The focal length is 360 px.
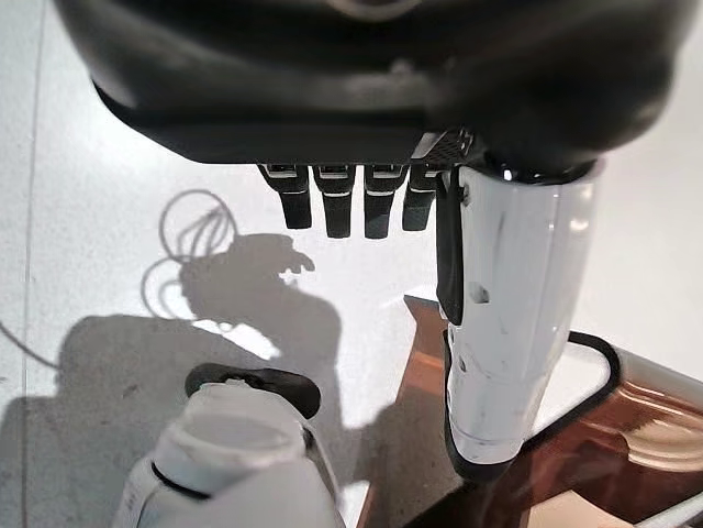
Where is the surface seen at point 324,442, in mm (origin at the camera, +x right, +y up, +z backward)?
(-56, -279, -546)

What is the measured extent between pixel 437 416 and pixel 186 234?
50.3cm

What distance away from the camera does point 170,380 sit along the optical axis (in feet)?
1.586

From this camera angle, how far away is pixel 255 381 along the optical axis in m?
0.512

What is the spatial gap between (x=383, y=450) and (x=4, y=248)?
23.39 inches

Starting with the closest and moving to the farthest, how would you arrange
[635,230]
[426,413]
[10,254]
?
[10,254], [426,413], [635,230]

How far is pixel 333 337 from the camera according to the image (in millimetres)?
572

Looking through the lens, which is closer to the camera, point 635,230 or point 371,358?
point 371,358

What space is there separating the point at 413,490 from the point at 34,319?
1.954ft

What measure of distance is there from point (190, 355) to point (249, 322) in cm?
8.9

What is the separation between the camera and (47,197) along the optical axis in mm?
463

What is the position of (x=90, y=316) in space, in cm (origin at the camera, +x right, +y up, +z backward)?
(-35.1, -7.3, -46.2)

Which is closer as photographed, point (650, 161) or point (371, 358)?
point (371, 358)

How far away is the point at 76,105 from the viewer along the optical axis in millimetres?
488

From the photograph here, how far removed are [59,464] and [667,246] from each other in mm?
1266

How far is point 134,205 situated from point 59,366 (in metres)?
0.225

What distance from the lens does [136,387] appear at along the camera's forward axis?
1.539 ft

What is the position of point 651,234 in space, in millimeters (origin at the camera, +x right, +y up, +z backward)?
(725, 63, -887)

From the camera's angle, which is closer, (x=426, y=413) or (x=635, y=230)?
(x=426, y=413)

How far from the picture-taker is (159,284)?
1.624 feet

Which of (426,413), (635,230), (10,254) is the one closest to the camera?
(10,254)

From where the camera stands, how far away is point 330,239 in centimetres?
59.1

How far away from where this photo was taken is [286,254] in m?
0.562
